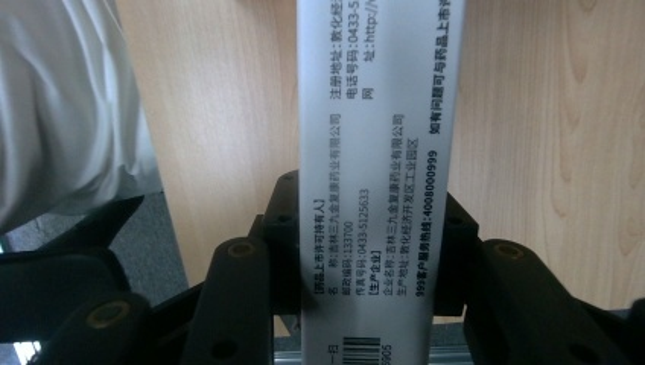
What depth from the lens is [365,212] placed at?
0.070 metres

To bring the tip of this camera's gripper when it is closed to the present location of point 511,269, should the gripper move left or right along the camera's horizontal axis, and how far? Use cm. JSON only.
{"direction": "right", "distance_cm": 3.0}

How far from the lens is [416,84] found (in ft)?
0.207

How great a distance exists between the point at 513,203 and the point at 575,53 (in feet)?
0.418

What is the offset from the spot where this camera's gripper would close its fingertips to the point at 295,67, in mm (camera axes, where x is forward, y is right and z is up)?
(145, -29, 96)

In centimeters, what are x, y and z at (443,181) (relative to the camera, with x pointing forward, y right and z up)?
(6.8, 2.5, 0.0)

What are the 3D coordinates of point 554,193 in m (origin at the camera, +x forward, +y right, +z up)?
(0.292, 0.207, -0.010)

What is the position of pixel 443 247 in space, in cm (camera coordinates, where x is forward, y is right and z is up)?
(7.8, 2.9, -1.5)

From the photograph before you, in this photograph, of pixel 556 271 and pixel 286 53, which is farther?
pixel 556 271

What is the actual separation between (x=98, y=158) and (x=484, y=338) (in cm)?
34.5

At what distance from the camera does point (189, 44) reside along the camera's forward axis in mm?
252

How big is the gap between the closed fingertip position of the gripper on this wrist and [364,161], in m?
0.046

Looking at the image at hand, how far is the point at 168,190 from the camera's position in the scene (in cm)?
28.8

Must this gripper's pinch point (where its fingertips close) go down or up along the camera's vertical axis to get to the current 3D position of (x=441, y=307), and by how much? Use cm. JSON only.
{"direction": "down", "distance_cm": 2.5}

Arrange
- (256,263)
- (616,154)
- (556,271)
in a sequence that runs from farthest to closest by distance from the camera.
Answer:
(556,271) → (616,154) → (256,263)

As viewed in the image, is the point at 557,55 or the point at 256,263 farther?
the point at 557,55

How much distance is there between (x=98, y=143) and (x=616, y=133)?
0.451 metres

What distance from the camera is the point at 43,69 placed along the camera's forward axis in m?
0.243

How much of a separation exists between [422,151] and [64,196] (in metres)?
0.367

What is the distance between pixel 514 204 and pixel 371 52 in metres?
0.289

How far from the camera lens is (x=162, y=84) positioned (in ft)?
0.856

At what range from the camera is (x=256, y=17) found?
24.6 centimetres

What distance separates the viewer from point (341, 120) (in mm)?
65

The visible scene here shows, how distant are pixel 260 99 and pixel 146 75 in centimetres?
9.1

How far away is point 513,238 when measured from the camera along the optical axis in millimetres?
306

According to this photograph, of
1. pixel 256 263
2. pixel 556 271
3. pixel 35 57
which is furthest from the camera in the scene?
pixel 556 271

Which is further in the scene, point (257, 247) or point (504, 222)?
point (504, 222)
